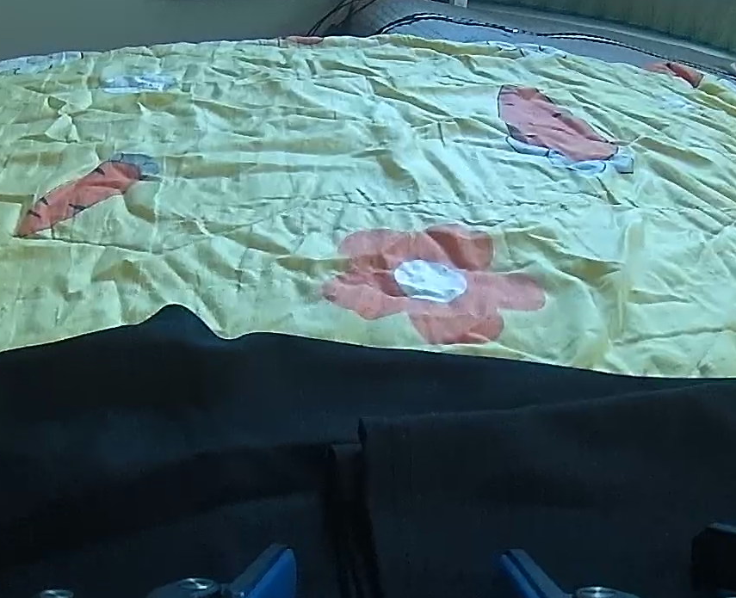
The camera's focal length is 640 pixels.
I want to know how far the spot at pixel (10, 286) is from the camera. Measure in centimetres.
Approximately 26.7 centimetres.
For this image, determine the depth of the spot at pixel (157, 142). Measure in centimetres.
Approximately 41.6 centimetres.
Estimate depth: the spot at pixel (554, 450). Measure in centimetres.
Approximately 18.3 centimetres.
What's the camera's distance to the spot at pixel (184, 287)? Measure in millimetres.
Approximately 276 millimetres.
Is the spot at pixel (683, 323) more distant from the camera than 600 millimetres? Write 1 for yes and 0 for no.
0
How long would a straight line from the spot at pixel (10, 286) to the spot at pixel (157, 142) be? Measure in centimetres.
Approximately 17.9 centimetres.
